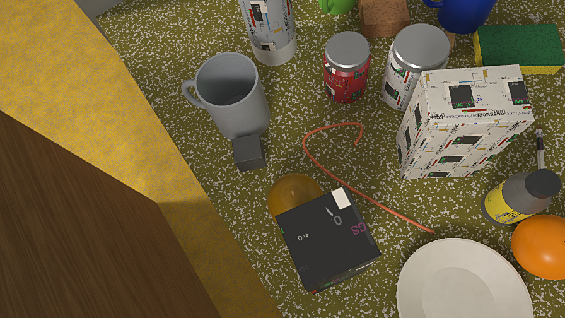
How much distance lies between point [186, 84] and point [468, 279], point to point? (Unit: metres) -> about 0.454 metres
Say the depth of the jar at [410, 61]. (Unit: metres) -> about 0.468 metres
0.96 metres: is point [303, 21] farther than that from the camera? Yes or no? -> no
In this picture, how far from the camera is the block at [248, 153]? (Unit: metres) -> about 0.529 metres
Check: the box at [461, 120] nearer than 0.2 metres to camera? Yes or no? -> no
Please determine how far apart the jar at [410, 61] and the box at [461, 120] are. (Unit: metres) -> about 0.130 metres
